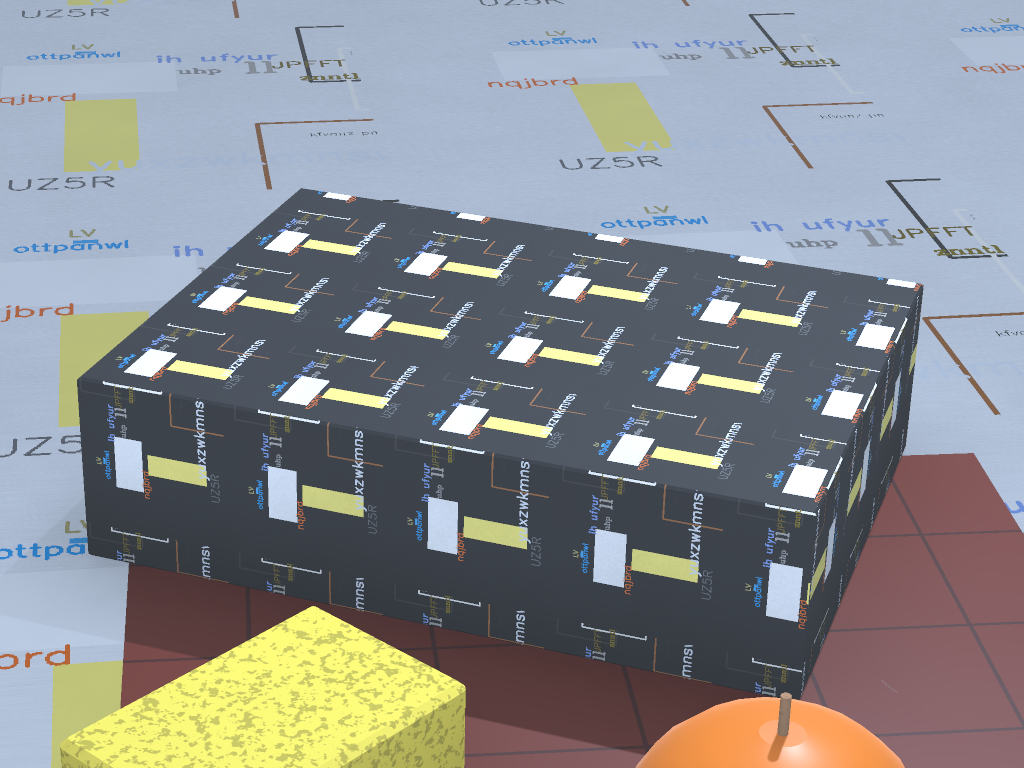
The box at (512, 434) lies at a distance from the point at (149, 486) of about 116 millimeters.
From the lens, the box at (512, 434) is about 669 millimeters away.
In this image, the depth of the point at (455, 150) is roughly 1046 millimeters.
